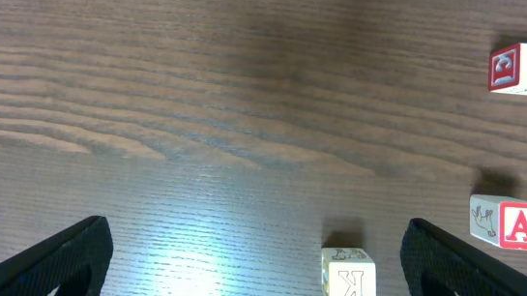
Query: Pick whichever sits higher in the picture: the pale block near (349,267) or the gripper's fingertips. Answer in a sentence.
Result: The gripper's fingertips are higher in the picture.
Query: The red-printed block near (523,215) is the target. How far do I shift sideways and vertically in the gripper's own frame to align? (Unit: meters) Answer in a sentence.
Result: The in-plane displacement from the gripper axis to the red-printed block near (523,215) amounts to 0.176 meters right and 0.071 meters down.
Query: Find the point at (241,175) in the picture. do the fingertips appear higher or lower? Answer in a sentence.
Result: In the picture, the fingertips appear lower than the point at (241,175).
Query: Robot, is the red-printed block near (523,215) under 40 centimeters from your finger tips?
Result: Yes
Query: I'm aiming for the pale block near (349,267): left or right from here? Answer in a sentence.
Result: To grasp the pale block near (349,267), the jaws have to slide right.
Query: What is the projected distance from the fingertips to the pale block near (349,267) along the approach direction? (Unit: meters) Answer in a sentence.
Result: The remaining forward travel before the fingers are even with the pale block near (349,267) is 0.070 meters.
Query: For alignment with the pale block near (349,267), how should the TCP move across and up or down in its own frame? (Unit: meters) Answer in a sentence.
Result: Aligning the claw with the pale block near (349,267) in gripper coordinates takes 0.063 meters right and 0.102 meters down.
